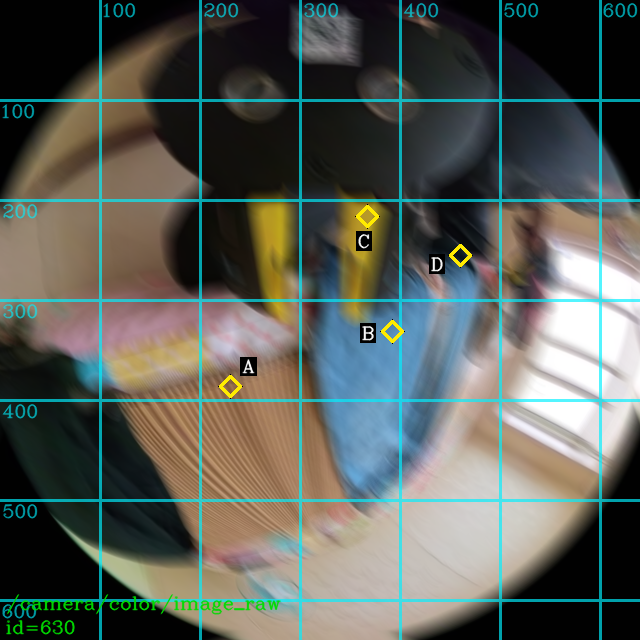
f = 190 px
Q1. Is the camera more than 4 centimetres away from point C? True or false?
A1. true

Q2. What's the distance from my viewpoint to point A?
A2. 18.3 centimetres

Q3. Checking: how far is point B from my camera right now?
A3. 27.6 centimetres

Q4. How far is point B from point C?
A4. 24.1 centimetres

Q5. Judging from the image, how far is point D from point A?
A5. 70.0 centimetres

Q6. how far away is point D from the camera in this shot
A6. 50.2 centimetres

